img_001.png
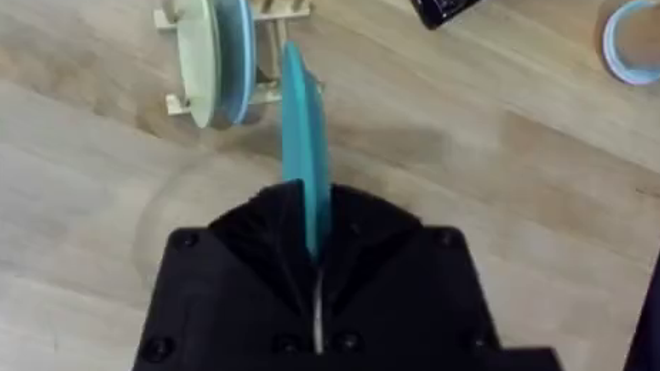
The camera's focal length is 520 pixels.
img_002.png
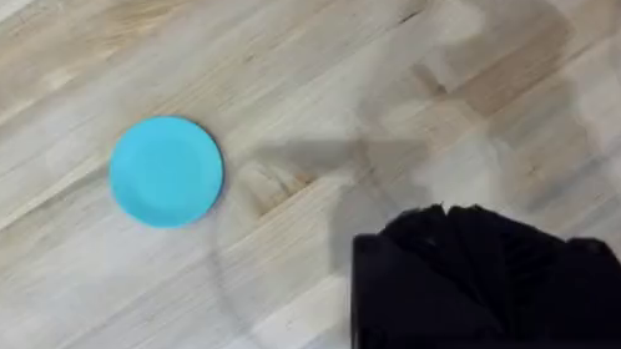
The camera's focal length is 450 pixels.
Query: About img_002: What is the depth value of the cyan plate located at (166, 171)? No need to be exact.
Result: 19 inches
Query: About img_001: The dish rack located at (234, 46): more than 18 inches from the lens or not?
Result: No
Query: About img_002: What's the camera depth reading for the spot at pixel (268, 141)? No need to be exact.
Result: 19 inches
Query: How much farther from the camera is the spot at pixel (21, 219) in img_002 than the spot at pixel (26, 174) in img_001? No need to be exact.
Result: 4 inches
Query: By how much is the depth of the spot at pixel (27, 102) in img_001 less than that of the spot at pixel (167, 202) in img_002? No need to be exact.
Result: 3 inches
